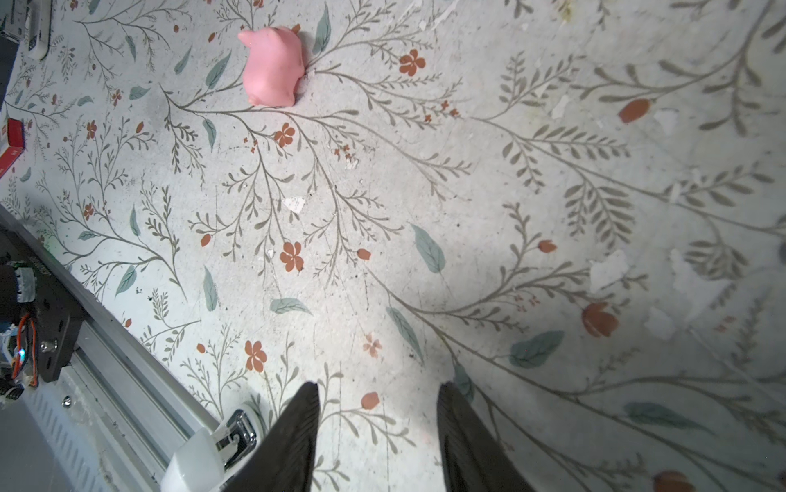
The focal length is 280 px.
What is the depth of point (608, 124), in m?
0.11
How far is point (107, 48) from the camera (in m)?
0.28
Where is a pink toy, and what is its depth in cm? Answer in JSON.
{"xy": [274, 70], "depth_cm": 15.8}
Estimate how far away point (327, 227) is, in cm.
16.0
